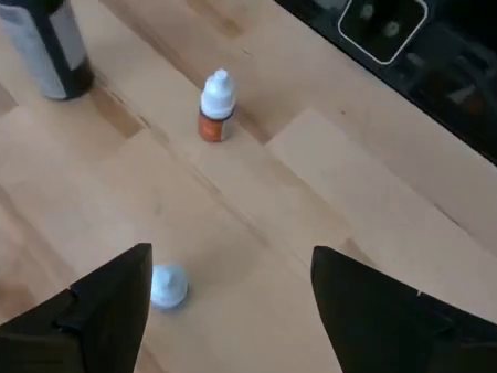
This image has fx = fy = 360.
If the small bottle near <169, 286> were pushed directly toward the centre of the photo, which way would it move in the image, left or right?
Answer: Right.
If detections are sorted by top-left-origin y in descending order, which comes first, the small bottle near <169, 286> or the red bottle near <215, 107>?
Answer: The small bottle.
Would the test x < width / 2 evaluate to true for the small bottle near <169, 286>?
Answer: Yes.
